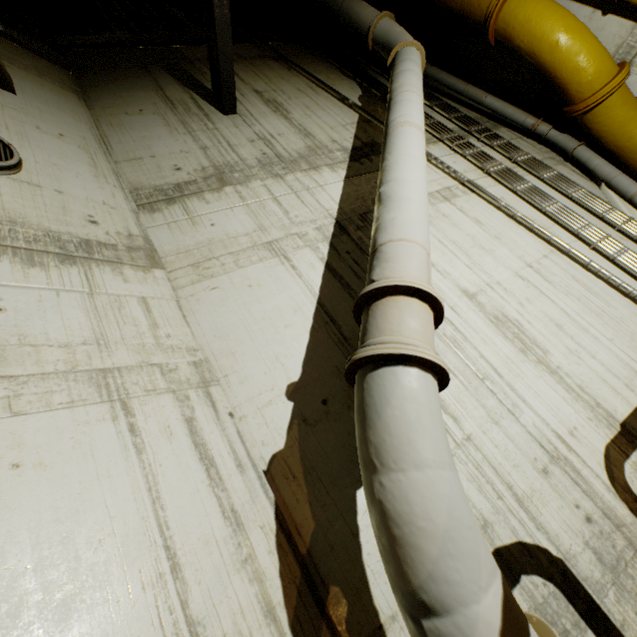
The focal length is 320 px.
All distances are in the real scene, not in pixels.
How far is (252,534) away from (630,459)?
11.5ft

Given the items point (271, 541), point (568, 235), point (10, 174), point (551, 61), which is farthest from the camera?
point (551, 61)

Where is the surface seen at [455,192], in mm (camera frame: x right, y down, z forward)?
(2305, -2122, 5362)

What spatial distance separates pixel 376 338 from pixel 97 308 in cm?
234

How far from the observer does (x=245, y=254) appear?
3.91m

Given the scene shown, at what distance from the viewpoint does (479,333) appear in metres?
3.66

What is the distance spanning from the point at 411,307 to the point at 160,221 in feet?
11.4

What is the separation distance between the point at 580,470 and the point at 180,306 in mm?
4124

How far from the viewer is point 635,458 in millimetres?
3029

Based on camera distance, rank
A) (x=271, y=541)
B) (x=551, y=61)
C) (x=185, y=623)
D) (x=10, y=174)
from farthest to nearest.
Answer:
(x=551, y=61), (x=10, y=174), (x=271, y=541), (x=185, y=623)

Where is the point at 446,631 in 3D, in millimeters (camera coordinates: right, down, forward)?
(515, 1257, 1283)

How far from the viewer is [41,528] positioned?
5.20ft

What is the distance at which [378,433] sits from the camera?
167cm

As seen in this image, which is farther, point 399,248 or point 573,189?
point 573,189

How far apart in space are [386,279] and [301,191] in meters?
3.12

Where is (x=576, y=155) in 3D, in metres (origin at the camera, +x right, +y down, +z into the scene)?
(5.07, -3.21, 6.27)

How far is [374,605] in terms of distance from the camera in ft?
7.12

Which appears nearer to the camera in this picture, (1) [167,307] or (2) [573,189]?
(1) [167,307]

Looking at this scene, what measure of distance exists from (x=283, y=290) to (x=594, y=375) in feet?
11.8

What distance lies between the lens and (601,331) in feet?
12.9

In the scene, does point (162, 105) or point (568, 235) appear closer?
point (568, 235)

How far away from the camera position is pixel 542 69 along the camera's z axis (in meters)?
5.78

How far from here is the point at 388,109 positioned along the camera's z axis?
4.21m
